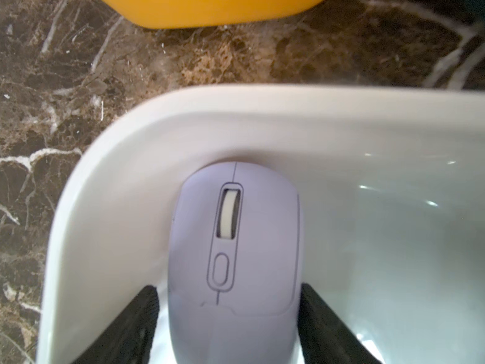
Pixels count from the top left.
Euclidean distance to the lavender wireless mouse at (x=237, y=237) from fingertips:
3.3 cm
